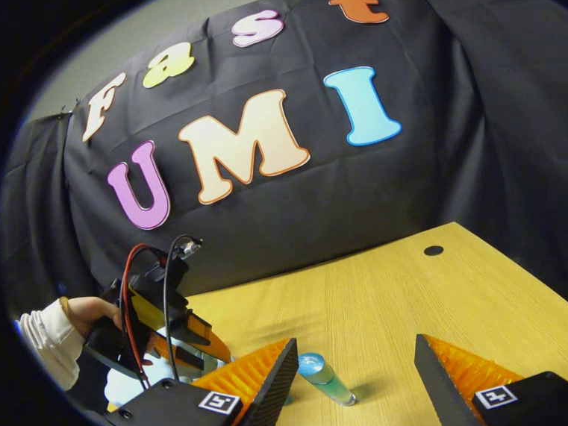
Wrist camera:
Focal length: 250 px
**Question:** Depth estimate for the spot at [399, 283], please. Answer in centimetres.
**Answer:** 48.7 centimetres

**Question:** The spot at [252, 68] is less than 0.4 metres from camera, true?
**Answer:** nope

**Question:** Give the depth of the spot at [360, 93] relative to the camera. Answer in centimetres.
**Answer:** 63.5 centimetres

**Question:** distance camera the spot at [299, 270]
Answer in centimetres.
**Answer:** 75.6 centimetres

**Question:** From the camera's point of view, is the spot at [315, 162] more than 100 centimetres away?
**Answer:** nope

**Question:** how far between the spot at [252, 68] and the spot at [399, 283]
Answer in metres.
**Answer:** 0.861 metres

